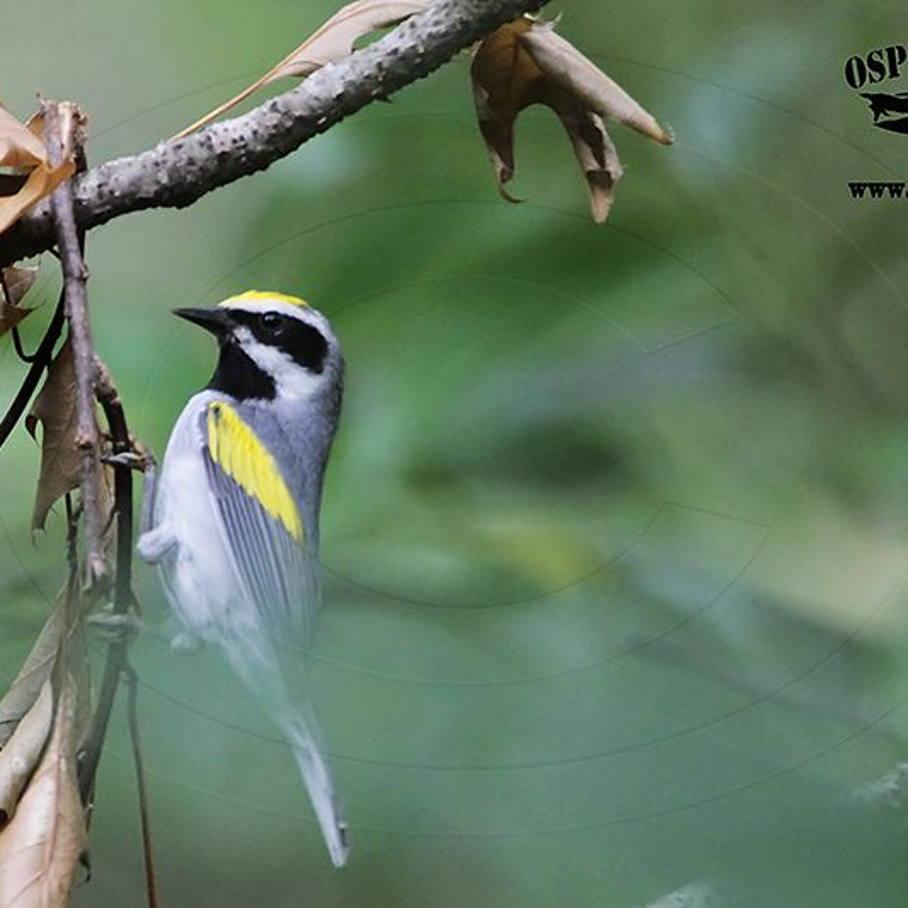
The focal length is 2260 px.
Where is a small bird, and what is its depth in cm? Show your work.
Location: (254, 510)
Endpoints: (244, 295), (336, 862)
Span in pixels = sqrt((336 - 244)^2 + (862 - 295)^2) = 574 px
Actual span: about 11.7 cm
Depth = focal length * actual span / span in pixels = 2260 * 11.7 / 574 = 46.1 cm
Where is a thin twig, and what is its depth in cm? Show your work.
Location: (80, 336)
Endpoints: (60, 104), (97, 585)
Span in pixels = sqrt((97 - 60)^2 + (585 - 104)^2) = 482 px
Actual span: about 7.9 cm
Depth = focal length * actual span / span in pixels = 2260 * 7.9 / 482 = 37.0 cm
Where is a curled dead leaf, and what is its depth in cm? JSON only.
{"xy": [31, 794], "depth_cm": 38.2}
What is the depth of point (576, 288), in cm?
56.1
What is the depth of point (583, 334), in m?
0.562
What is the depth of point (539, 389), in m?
0.559
